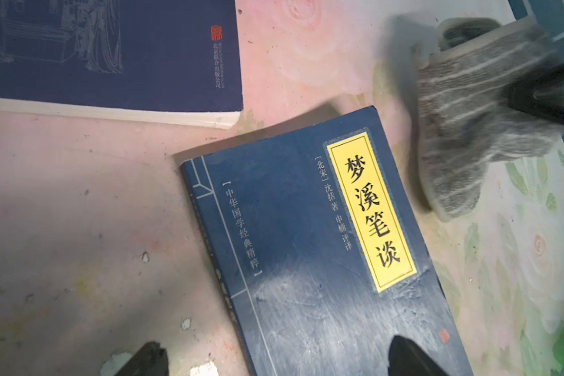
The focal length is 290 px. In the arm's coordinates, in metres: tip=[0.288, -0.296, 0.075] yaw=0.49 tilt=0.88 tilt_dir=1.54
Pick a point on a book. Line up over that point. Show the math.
Book: at (326, 271)
Going straight down, the gripper lands at: (216, 315)
Error right in the picture: about 0.056 m
Error up in the picture: about 0.019 m
Picture right, in the arm's axes = (cos(yaw), sin(yaw)) = (cos(0.49), sin(0.49)) = (0.882, 0.471)
Picture up, in the arm's axes = (-sin(yaw), cos(yaw)) = (-0.471, 0.882)
Move = error right * picture right + error up * picture up = 0.056 * (0.882, 0.471) + 0.019 * (-0.471, 0.882) = (0.040, 0.043) m
Goal = tip + move = (0.288, -0.296) + (0.040, 0.043) = (0.328, -0.253) m
Length of the move = sqrt(0.040^2 + 0.043^2) = 0.059 m
Lined up to begin with (within 0.02 m)? 0.059 >= 0.02, so no
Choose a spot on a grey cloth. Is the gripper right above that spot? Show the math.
Grey cloth: at (473, 131)
Going straight down, the gripper lands at: (216, 315)
Error right in the picture: about 0.169 m
Error up in the picture: about 0.108 m
Picture right, in the arm's axes = (cos(yaw), sin(yaw)) = (cos(0.49), sin(0.49)) = (0.882, 0.471)
Picture up, in the arm's axes = (-sin(yaw), cos(yaw)) = (-0.471, 0.882)
Move = error right * picture right + error up * picture up = 0.169 * (0.882, 0.471) + 0.108 * (-0.471, 0.882) = (0.098, 0.175) m
Goal = tip + move = (0.288, -0.296) + (0.098, 0.175) = (0.386, -0.121) m
Length of the move = sqrt(0.098^2 + 0.175^2) = 0.201 m
Lined up (within 0.02 m)? 0.201 >= 0.02, so no
